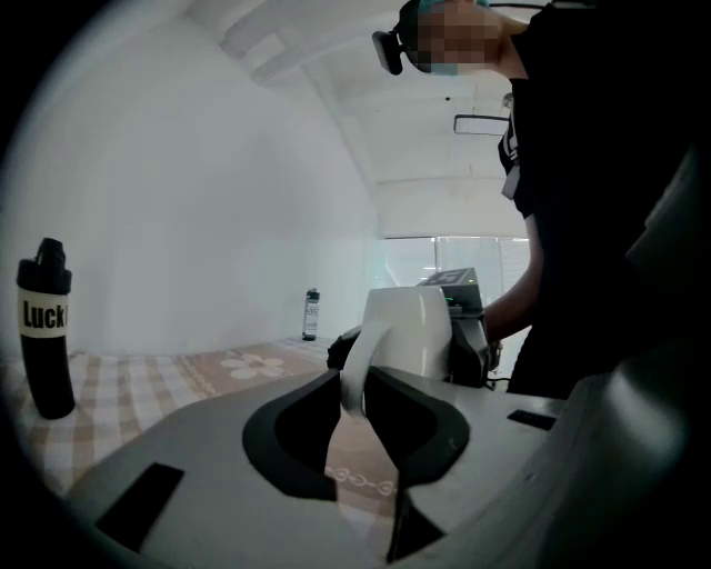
Of the point at 407,280 and the point at 426,133, which lies nearer to the camera?
Options: the point at 407,280 | the point at 426,133
-> the point at 426,133
How far is the point at 326,292 from the point at 444,186?
Options: 414 cm | 267 cm | 172 cm
-> 267 cm
The point at 431,138 — depth?
Options: 163 cm | 234 cm
-> 163 cm
